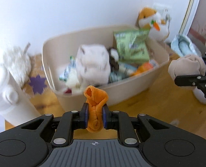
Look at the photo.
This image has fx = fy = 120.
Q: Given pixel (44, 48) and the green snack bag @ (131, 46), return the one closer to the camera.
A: It looks like pixel (44, 48) is nearer.
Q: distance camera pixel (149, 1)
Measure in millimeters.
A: About 423 mm from the camera.
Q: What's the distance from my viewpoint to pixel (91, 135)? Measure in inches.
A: About 10.3 in from the camera.
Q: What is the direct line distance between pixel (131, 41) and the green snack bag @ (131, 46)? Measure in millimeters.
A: Best guess: 14 mm.
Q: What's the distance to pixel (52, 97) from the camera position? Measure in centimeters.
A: Approximately 31.6 cm.
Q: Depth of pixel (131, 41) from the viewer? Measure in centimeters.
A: 33.4 cm, roughly.
